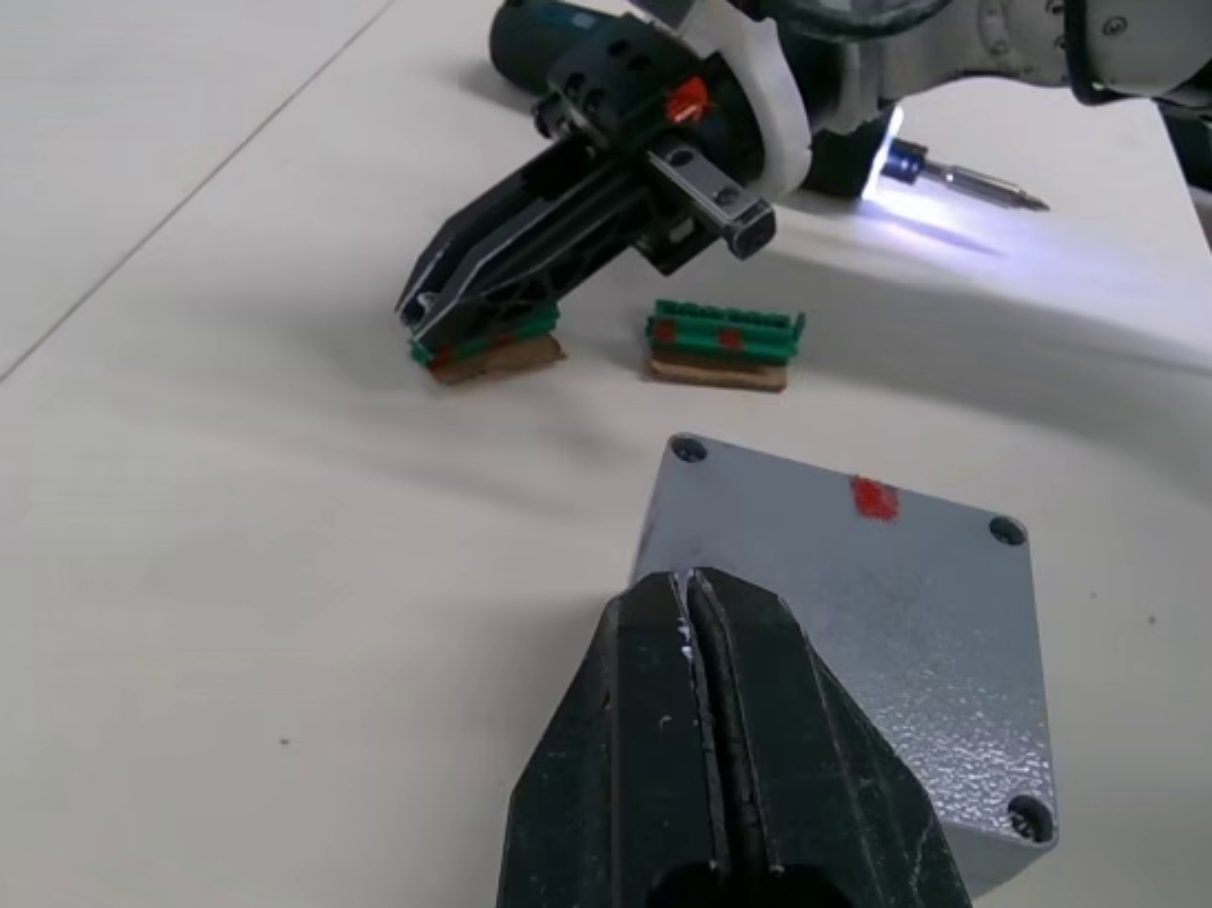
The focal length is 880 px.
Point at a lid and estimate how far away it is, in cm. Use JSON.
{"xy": [860, 599], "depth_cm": 15.5}
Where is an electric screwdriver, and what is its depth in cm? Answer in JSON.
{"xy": [869, 167], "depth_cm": 32.5}
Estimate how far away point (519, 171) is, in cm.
23.6
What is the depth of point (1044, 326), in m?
0.305
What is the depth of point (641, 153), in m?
0.217
